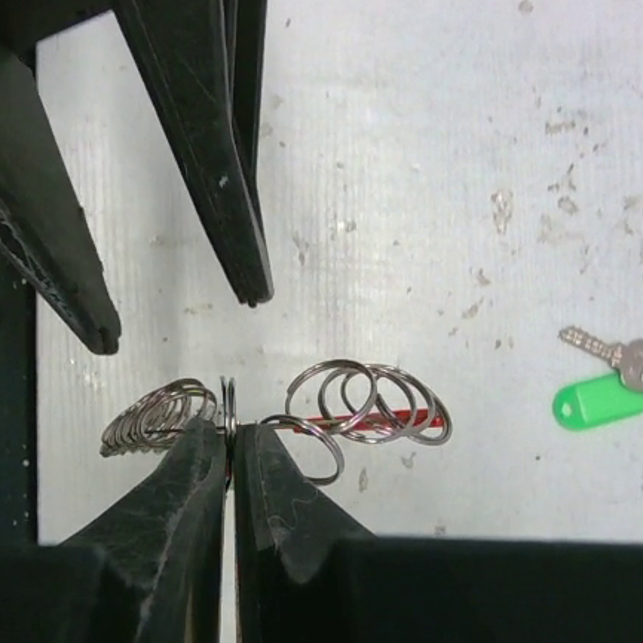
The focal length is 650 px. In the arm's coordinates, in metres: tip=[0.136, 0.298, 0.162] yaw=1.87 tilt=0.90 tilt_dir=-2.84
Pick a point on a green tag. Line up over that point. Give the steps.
Green tag: at (594, 401)
Going straight down, the gripper lands at: (234, 402)
Gap right in the image ≈ 0.174 m
Gap up in the image ≈ 0.000 m
Image right, in the arm's axes = (cos(yaw), sin(yaw)) = (cos(1.87), sin(1.87)) = (-0.295, 0.956)
Image up, in the arm's axes = (-sin(yaw), cos(yaw)) = (-0.956, -0.295)
Move = gap right × image right + gap up × image up = 0.174 × (-0.295, 0.956) + 0.000 × (-0.956, -0.295) = (-0.051, 0.166) m
New position = tip + move = (0.136, 0.298) + (-0.051, 0.166) = (0.085, 0.464) m
Distance to move = √((-0.051)² + 0.166²) = 0.174 m
Lined up already (within 0.02 m)? 0.174 ≥ 0.02, so no
